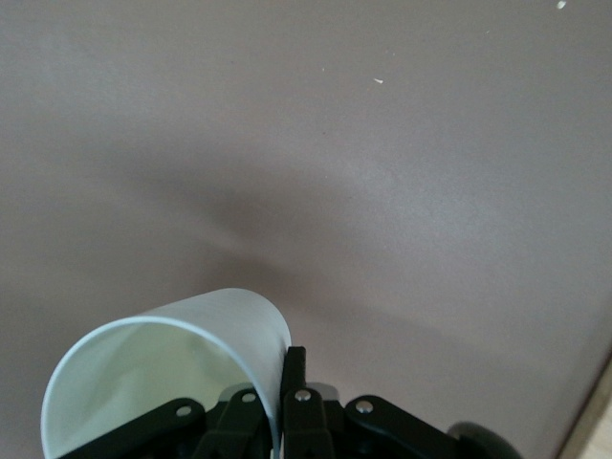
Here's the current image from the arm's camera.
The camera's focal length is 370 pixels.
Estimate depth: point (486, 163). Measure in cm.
25.2
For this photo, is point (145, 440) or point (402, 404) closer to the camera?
point (145, 440)
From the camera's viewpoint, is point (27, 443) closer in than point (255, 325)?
no
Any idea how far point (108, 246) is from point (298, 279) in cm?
14.6
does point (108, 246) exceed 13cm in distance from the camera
yes
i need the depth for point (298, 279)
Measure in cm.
26.8
